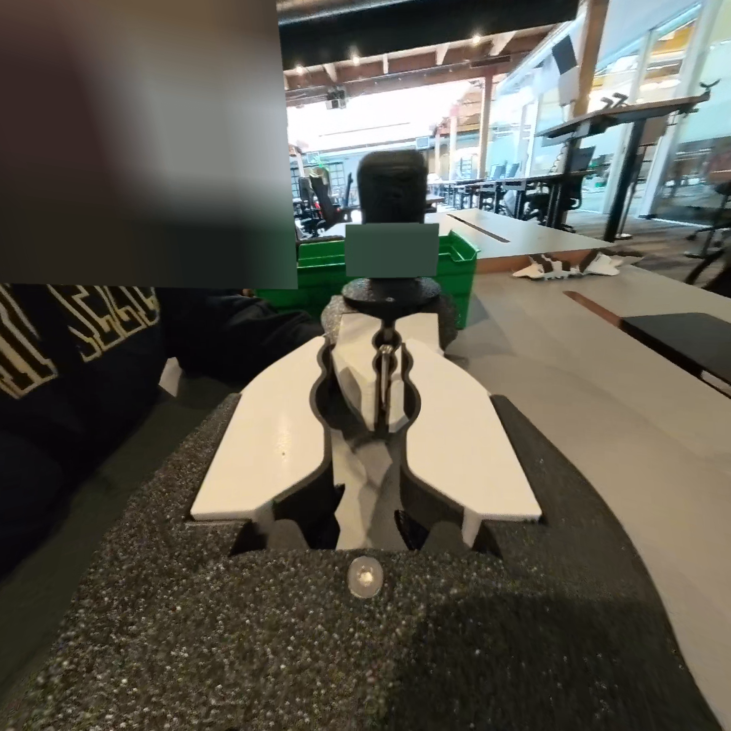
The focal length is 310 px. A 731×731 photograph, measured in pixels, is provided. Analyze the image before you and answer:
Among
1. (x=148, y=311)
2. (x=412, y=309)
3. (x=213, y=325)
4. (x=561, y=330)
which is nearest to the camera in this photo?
(x=412, y=309)

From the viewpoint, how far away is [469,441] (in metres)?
0.077

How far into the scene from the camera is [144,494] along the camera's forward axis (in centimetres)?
6.5

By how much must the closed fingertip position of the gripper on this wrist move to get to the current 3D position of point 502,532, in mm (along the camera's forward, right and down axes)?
(-84, 26, 42)

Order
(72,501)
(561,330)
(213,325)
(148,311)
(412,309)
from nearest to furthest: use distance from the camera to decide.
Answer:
1. (412,309)
2. (72,501)
3. (148,311)
4. (213,325)
5. (561,330)

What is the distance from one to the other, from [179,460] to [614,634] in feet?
0.285

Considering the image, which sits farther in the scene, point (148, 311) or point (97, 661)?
point (148, 311)

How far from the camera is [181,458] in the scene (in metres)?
0.072

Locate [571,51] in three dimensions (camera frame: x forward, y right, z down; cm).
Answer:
(252.6, 169.5, -258.6)

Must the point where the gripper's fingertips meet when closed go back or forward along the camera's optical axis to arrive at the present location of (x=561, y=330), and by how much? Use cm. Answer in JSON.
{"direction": "forward", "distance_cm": 24.1}

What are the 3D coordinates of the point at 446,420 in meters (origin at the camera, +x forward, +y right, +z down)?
(0.083, 0.022, 0.015)

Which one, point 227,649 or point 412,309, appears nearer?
point 227,649

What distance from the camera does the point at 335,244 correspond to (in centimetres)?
57.8

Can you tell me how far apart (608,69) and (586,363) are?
7.194 m

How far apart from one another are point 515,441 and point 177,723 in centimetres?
7.6

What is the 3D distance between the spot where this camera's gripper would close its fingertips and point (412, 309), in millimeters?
79

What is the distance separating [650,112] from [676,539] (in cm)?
343.5

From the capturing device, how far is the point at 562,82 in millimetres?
2707

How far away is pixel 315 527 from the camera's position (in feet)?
0.630

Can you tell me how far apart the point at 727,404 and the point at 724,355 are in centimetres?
9.7

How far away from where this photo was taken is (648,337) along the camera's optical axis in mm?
356

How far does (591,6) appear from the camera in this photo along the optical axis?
3.516 m

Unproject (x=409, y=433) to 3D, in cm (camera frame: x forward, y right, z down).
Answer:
(8.0, 1.2, 1.8)

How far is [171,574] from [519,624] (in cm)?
5.6

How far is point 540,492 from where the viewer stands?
0.065m

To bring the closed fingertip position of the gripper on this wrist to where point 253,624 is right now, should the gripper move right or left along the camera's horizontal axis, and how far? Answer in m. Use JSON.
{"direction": "left", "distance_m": 0.016}

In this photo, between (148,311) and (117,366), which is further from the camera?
(148,311)
